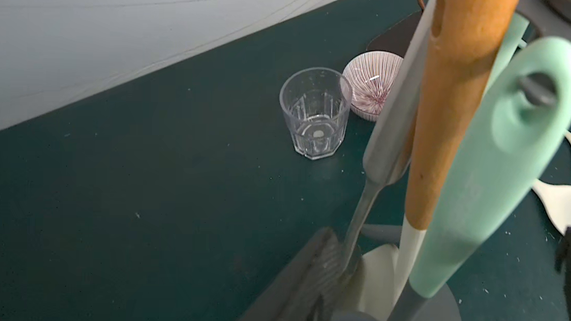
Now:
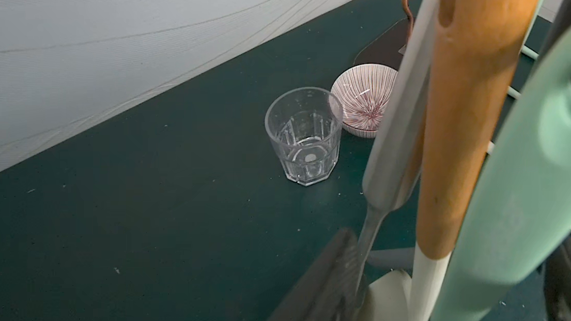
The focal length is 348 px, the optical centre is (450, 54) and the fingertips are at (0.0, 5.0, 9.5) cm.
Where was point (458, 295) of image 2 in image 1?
[432, 252]
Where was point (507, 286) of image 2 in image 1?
[469, 244]
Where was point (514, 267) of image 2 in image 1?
[474, 229]
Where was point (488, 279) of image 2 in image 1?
[454, 238]
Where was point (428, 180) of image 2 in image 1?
[416, 159]
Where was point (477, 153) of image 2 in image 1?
[456, 139]
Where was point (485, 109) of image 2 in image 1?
[462, 104]
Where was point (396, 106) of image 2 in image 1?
[396, 95]
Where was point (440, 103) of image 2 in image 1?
[428, 97]
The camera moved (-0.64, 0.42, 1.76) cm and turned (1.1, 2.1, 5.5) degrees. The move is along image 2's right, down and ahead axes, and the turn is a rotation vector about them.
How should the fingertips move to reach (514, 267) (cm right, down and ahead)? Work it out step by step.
Same point in image 1: (474, 229)
Lens distortion: small
With the camera's turn undone = (474, 229) rotated by (-1.1, -2.1, -5.5) degrees = (478, 234)
Shift in x = 478 − 514 = -36 px
Pixels from centre = 478 − 450 = 28 px
Depth = (focal length × move right − pixels from centre × move ahead) / shift = (348 × (-0.64) − 28 × 1.76) / (-36) = (-222.72 − 49.28) / (-36) = -272 / (-36) = 7.6 cm
Right of the camera ≈ 1.4 cm
Down from the camera ≈ 4.4 cm
Offset = (right, down, depth) − fingertips = (1.4, 4.4, 7.6) − (0.0, 5.0, 9.5) = (1.4, -0.6, -1.9) cm
Would the fingertips close on that exact spot? maybe
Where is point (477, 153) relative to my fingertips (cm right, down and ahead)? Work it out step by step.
Same point in image 1: (456, 139)
Lens distortion: small
With the camera's turn undone = (456, 139) rotated by (-1.1, -2.1, -5.5) degrees = (452, 146)
Shift in x = 452 − 477 = -25 px
Pixels from centre = 452 − 450 = 2 px
Depth = (focal length × move right − pixels from centre × move ahead) / shift = (348 × (-0.64) − 2 × 1.76) / (-25) = (-222.72 − 3.52) / (-25) = -226.24 / (-25) = 9.0 cm
Right of the camera ≈ 0.7 cm
Down from the camera ≈ 2.4 cm
Offset = (right, down, depth) − fingertips = (0.7, 2.4, 9.0) − (0.0, 5.0, 9.5) = (0.7, -2.6, -0.5) cm
Would the fingertips close on that exact spot? no
